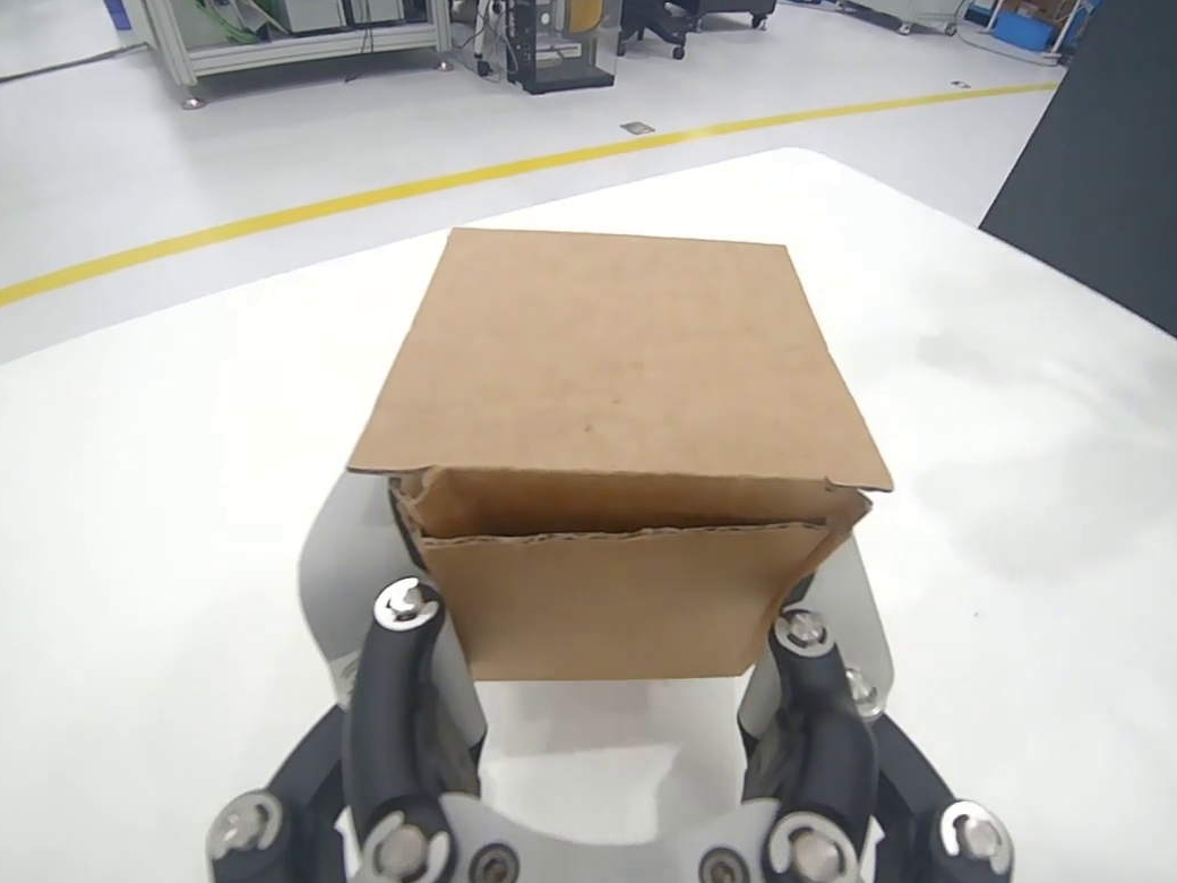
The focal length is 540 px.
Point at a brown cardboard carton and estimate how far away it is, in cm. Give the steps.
Position in the image: (619, 439)
Opposite edges: (353, 454), (878, 454)
Apparent span = 878 - 353 = 525 px
True span ~ 8.3 cm
Depth = focal length * true span / apparent span = 540 * 8.3 / 525 = 8.5 cm
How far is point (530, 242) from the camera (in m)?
0.127
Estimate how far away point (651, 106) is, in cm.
247.7
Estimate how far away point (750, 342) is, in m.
0.105
